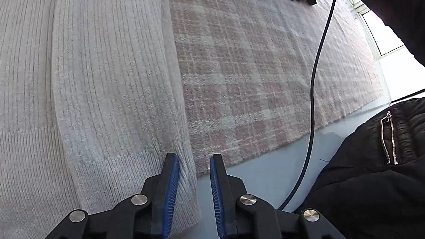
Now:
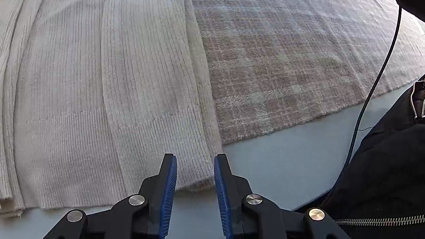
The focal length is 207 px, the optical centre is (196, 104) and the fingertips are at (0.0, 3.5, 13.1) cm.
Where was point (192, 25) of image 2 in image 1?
[166, 24]
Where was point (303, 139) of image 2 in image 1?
[269, 168]
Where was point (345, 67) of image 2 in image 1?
[309, 92]
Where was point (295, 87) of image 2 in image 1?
[265, 112]
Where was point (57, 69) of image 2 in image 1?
out of view
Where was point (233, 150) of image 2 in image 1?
[204, 182]
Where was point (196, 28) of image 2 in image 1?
[170, 29]
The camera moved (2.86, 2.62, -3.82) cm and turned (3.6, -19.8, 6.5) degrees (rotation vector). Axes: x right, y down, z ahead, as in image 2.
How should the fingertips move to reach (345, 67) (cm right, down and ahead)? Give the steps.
In image 1: (309, 92)
Lens distortion: too large to triangulate
Estimated depth ~ 23.3 cm
Right of the camera ~ 21.1 cm
Down from the camera ~ -5.3 cm
Offset = (right, down, depth) - fingertips = (21.1, -5.3, 23.3) - (0.0, 3.5, 13.1) = (21.1, -8.8, 10.2) cm
Between the fingers? no
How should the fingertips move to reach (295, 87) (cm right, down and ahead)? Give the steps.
In image 1: (265, 112)
Lens distortion: too large to triangulate
Estimated depth ~ 20.3 cm
Right of the camera ~ 10.6 cm
Down from the camera ~ -1.8 cm
Offset = (right, down, depth) - fingertips = (10.6, -1.8, 20.3) - (0.0, 3.5, 13.1) = (10.6, -5.3, 7.2) cm
Between the fingers? no
